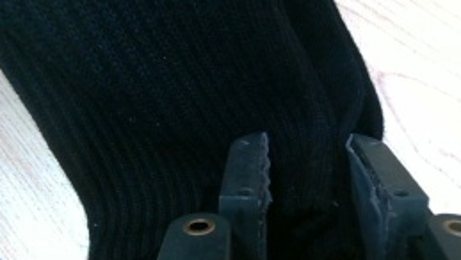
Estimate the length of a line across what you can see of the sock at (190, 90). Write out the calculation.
Real span ≈ 8.2 cm
Endpoints: (61, 164), (335, 8)
Apparent span = √((335 - 61)² + (164 - 8)²) = 315 px
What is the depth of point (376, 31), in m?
0.125
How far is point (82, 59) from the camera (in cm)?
8.0
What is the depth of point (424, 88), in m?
0.119
